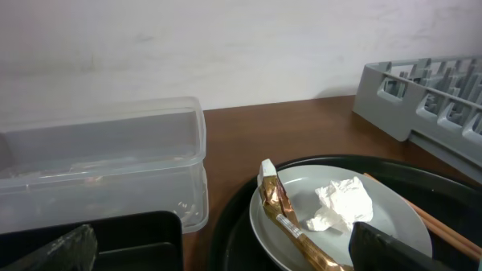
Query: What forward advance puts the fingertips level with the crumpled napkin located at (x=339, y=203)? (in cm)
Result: 16.3 cm or so.
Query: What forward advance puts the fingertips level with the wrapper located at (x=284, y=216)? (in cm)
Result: 15.3 cm or so.
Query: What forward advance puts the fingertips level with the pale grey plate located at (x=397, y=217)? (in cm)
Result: 16.7 cm or so.
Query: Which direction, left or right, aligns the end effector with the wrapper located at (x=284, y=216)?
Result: Going by the photo, right.
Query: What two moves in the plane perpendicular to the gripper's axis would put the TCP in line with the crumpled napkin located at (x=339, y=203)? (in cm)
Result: In the tool frame, pointing the fingers straight at the crumpled napkin located at (x=339, y=203) calls for a shift of 12.8 cm to the right and 11.5 cm down.
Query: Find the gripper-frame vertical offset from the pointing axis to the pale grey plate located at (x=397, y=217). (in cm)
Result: The gripper's vertical error to the pale grey plate located at (x=397, y=217), expressed in its own frame, is 13.9 cm down.
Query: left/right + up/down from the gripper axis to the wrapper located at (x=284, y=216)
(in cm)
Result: The sideways and vertical offset from the gripper's axis to the wrapper located at (x=284, y=216) is 6.6 cm to the right and 12.5 cm down.
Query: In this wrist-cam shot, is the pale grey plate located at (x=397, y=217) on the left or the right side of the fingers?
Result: Right, I think.
